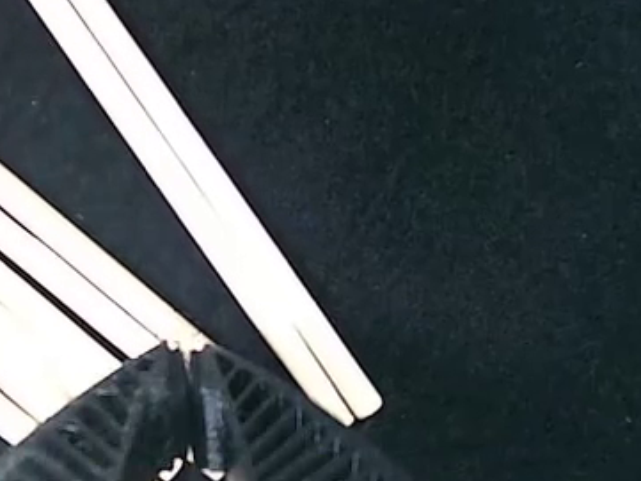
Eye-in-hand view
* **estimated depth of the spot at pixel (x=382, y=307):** 6 inches
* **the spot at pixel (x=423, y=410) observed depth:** 6 inches
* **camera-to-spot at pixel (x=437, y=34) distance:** 6 inches
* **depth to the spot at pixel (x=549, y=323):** 6 inches
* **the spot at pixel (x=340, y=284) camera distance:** 6 inches
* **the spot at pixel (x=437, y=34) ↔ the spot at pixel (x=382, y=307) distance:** 2 inches
